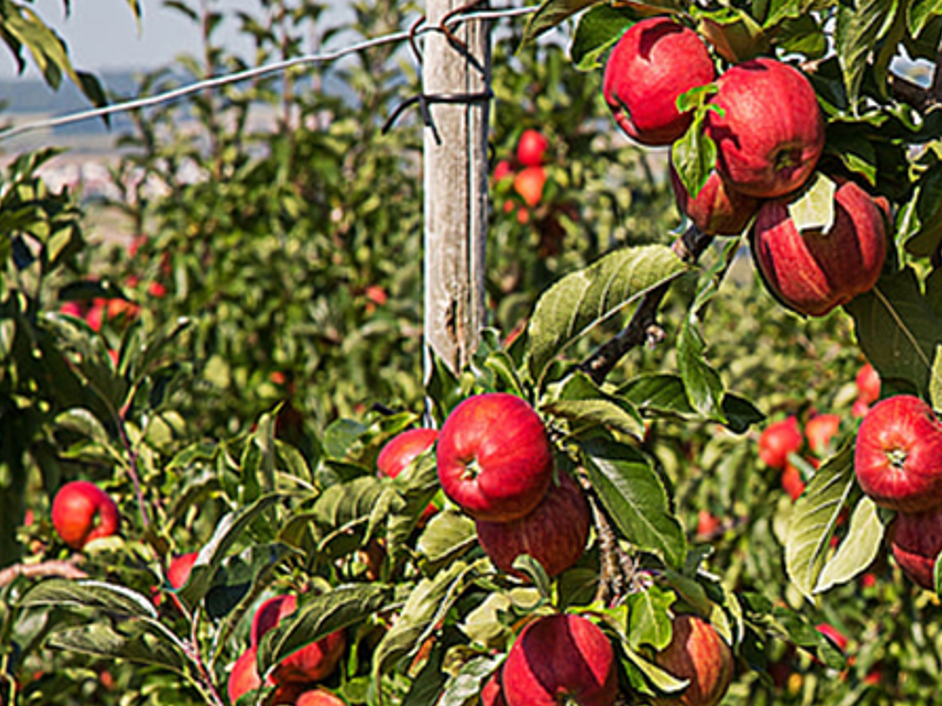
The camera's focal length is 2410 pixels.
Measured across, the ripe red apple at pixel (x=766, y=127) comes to 8 centimetres.
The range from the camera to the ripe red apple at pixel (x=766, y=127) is 128 centimetres.
